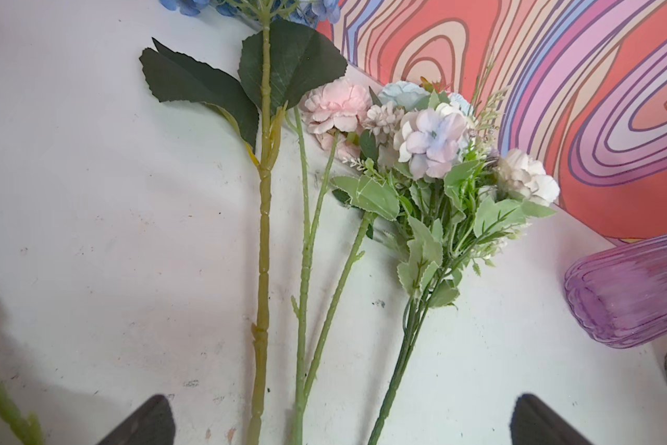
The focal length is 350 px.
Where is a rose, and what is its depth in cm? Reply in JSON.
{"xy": [523, 180], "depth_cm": 27.5}
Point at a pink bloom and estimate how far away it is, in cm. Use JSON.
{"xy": [336, 104], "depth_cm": 33.0}
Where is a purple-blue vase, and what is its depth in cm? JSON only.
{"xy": [645, 286], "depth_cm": 37.6}
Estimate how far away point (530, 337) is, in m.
0.366
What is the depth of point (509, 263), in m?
0.417
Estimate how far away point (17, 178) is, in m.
0.207
